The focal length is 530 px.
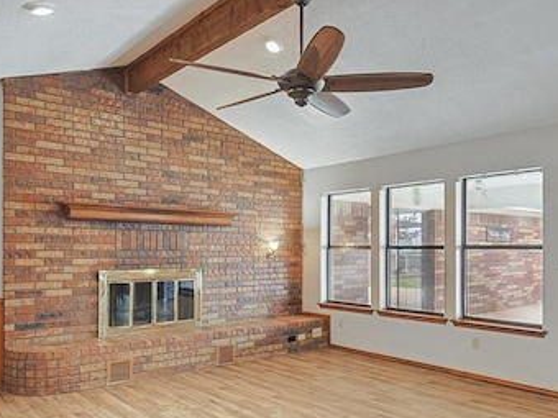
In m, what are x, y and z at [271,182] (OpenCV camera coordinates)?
(-0.08, -0.34, 7.22)

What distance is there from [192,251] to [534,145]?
12.8ft

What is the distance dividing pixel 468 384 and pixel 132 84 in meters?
4.67

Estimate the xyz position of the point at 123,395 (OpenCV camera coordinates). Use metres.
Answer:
(-1.40, 1.71, 4.83)

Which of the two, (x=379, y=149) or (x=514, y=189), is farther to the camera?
(x=379, y=149)

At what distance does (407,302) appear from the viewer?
6187mm

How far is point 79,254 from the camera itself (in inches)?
220

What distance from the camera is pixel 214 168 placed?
6701mm

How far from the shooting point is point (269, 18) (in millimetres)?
4243

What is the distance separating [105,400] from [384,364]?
2.99 meters

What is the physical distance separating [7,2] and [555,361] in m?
4.88

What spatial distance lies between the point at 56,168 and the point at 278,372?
10.1 ft

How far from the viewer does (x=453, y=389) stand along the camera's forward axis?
480cm

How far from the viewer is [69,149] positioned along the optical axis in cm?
563

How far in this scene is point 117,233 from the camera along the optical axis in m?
5.85

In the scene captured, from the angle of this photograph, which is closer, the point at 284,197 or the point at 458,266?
the point at 458,266

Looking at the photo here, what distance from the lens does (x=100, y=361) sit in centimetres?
518

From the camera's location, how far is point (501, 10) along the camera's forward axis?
3.52 metres

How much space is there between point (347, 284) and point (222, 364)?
6.56 feet

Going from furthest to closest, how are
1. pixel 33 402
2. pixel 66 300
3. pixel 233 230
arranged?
pixel 233 230 → pixel 66 300 → pixel 33 402

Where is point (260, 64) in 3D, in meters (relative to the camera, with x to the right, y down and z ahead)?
(-0.16, -1.35, 5.15)

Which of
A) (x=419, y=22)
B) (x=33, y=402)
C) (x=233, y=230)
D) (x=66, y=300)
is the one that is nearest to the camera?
(x=419, y=22)

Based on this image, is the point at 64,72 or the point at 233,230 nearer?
the point at 64,72
